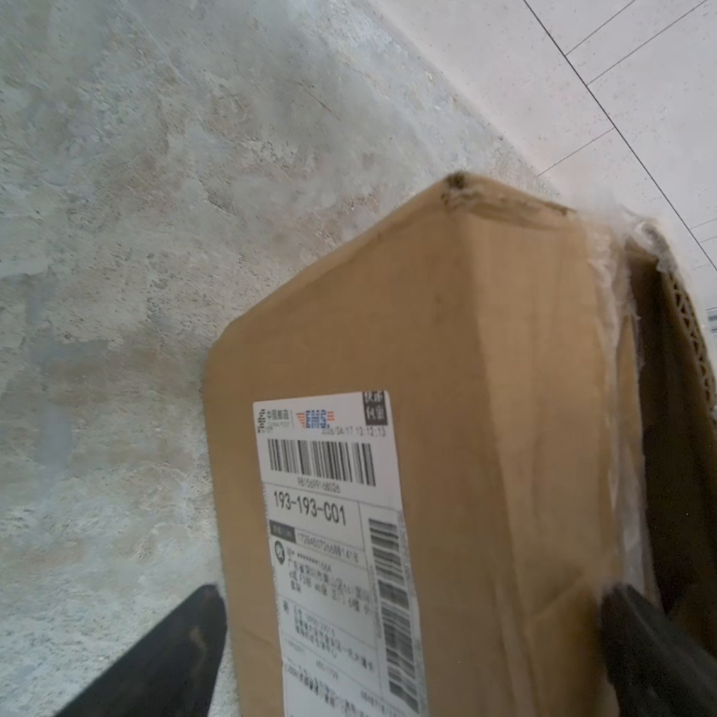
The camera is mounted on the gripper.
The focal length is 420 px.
i need the depth for the box at (470, 442)
Tell me briefly. 7.9 centimeters or so.
Estimate the left/right move needed to align the gripper with the white label at (327, 450). Tell me briefly. Should be 2.1 centimeters left.
lateral delta fingertips to the box at (470, 442)
Tell me briefly. Close to 1.2 centimeters right.
Which way in the onboard image, up or down, gets the tool pointing at the white label at (327, 450)? Answer in a sentence. Go up to aim at the white label at (327, 450).
how far away is the white label at (327, 450) from the camera in this shot
Tell me briefly. Roughly 11.3 centimeters.
